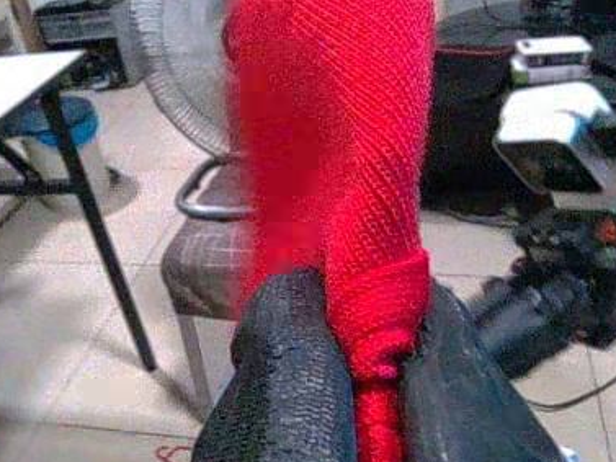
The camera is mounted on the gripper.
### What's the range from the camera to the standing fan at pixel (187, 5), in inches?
The depth is 44.8 inches.

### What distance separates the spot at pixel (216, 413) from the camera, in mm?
That's 66 millimeters.

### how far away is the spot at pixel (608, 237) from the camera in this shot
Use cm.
Its depth is about 30.8 centimeters.

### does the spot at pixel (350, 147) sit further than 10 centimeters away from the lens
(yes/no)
No.

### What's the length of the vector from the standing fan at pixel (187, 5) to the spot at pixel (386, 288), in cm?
approx 115.7 centimeters

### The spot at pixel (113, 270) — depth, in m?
1.238 meters from the camera.

